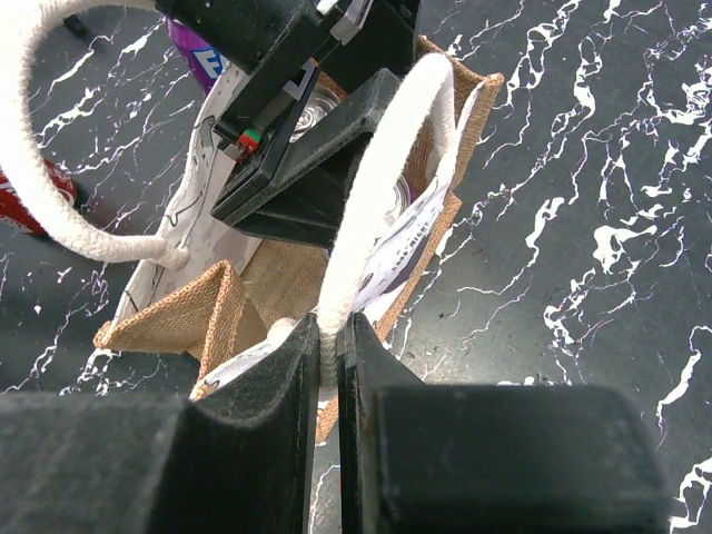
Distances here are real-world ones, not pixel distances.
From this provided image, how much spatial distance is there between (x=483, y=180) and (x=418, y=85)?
0.280 m

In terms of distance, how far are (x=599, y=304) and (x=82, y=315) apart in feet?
1.354

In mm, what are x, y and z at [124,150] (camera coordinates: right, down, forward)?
(-217, -112, 404)

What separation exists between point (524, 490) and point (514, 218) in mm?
350

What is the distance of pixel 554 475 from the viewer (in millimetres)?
32

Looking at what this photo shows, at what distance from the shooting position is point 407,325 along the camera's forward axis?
1.107 feet

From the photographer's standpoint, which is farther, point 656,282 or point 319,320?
point 656,282

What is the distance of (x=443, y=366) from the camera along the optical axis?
0.326 m

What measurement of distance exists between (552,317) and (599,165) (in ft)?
0.460

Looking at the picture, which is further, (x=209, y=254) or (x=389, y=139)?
(x=209, y=254)

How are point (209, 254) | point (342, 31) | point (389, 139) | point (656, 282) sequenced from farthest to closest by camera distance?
point (656, 282)
point (209, 254)
point (342, 31)
point (389, 139)

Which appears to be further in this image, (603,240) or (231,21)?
(603,240)

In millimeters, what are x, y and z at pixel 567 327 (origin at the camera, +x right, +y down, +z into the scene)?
(159, 43, 328)

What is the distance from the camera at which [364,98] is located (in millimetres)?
123

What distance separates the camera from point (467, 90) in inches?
8.79

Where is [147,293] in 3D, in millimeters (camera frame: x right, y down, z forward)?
(-106, 11, 221)

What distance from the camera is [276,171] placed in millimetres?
158

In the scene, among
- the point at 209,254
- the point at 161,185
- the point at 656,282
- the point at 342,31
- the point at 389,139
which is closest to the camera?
the point at 389,139

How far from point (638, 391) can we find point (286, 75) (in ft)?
1.039

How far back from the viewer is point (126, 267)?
0.369m

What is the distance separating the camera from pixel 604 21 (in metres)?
0.408

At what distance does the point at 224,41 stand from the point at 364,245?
10.4 cm

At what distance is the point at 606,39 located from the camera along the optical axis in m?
0.402
